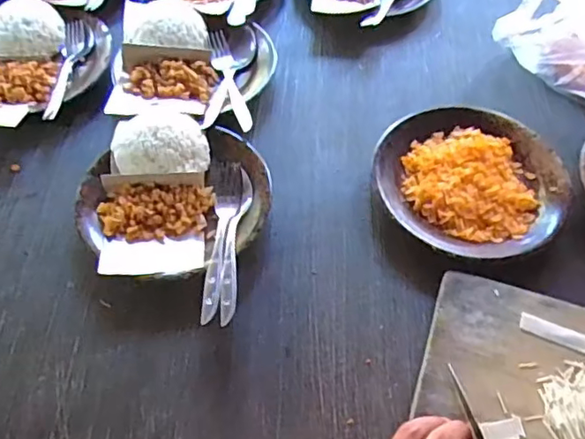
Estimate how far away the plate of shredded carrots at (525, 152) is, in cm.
57.8
